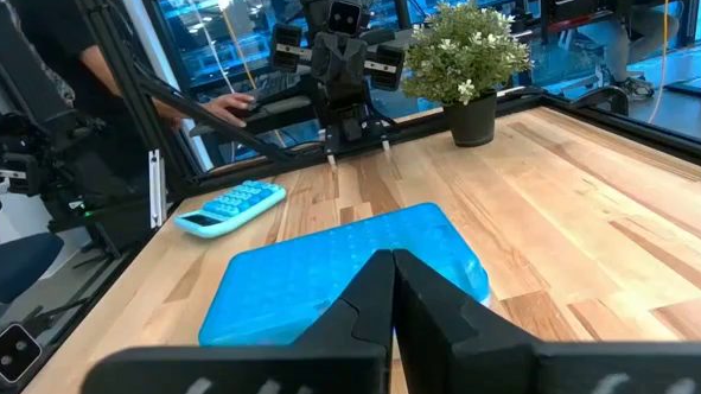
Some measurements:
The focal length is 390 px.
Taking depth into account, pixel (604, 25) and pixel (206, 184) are 331 centimeters apart.
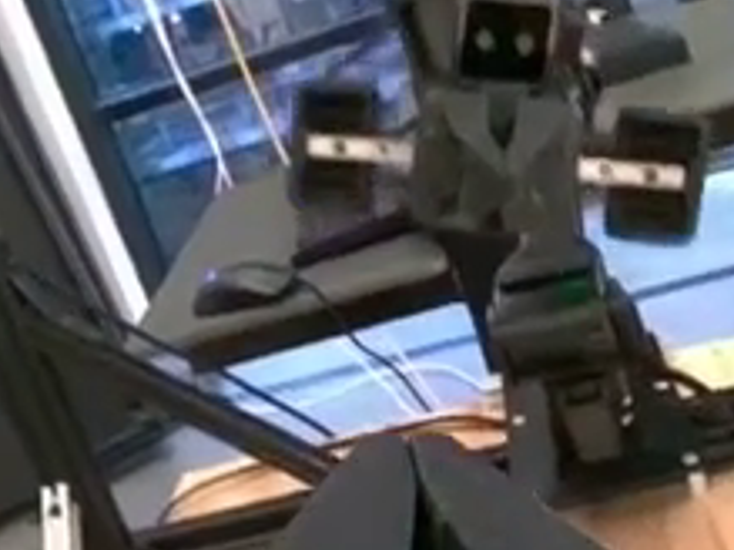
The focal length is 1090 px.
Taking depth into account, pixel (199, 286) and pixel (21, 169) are 237 centimeters apart.
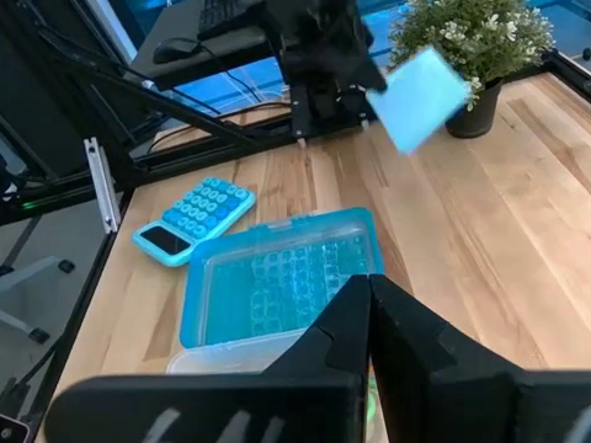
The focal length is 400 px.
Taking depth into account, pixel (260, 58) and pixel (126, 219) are 52 centimeters apart.
